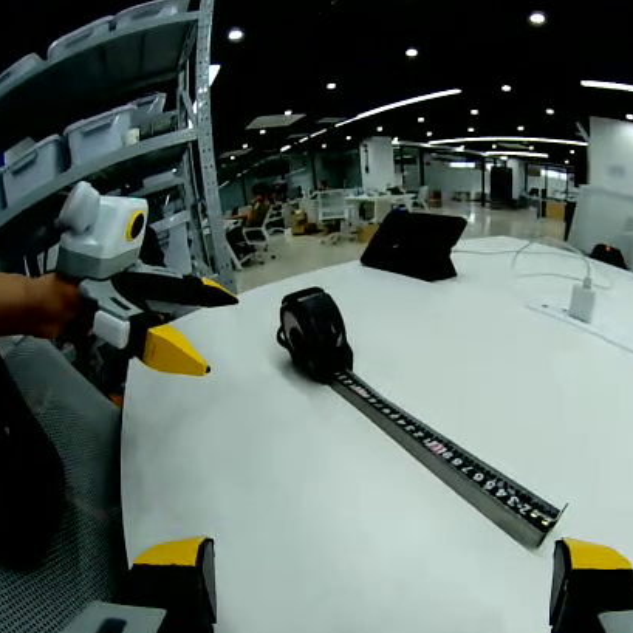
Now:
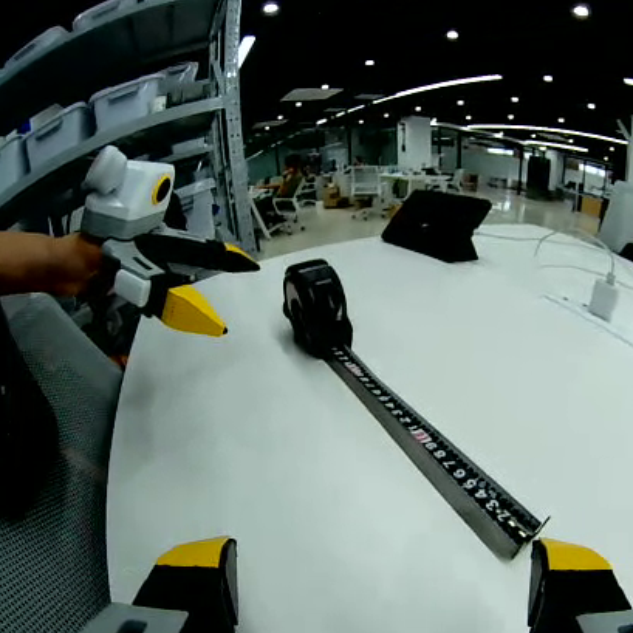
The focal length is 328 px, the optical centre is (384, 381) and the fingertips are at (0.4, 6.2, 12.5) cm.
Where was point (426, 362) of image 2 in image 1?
[427, 379]
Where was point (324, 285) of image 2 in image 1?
[324, 312]
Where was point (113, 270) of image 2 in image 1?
[91, 310]
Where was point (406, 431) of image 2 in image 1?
[421, 444]
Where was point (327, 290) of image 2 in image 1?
[327, 316]
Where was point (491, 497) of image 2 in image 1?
[511, 494]
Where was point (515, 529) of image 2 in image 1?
[537, 519]
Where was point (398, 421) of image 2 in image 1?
[412, 436]
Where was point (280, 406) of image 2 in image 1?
[288, 433]
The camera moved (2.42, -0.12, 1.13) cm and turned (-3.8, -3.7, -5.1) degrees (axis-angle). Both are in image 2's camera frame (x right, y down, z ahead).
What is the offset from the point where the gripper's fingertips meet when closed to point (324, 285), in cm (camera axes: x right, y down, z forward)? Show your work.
Match in image 1: (324, 312)
Lens distortion: small
With the camera's turn undone = (324, 312) rotated by (3.8, 3.7, 5.1) degrees = (352, 285)
Parallax in x = 352 - 324 = 28 px
Pixels from centre = 352 - 384 = -32 px
Depth = (focal length * move right - pixels from centre * move ahead) / parallax = (328 * 2.42 - (-32) * 1.13) / 28 = (793.76 - (-36.16)) / 28 = 829.92 / 28 = 29.6 cm
Right of the camera: about -5.7 cm
Down from the camera: about -9.0 cm
Offset = (right, down, depth) - fingertips = (-5.7, -9.0, 29.6) - (0.4, 6.2, 12.5) = (-6.1, -15.2, 17.1) cm
Would the fingertips close on that exact spot? no
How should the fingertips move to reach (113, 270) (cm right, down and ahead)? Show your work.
Match in image 1: (91, 310)
Lens distortion: too large to triangulate
Depth: about 17.1 cm
Right of the camera: about -20.1 cm
Down from the camera: about -8.3 cm
Offset = (right, down, depth) - fingertips = (-20.1, -8.3, 17.1) - (0.4, 6.2, 12.5) = (-20.5, -14.5, 4.6) cm
Would the fingertips close on that exact spot? no
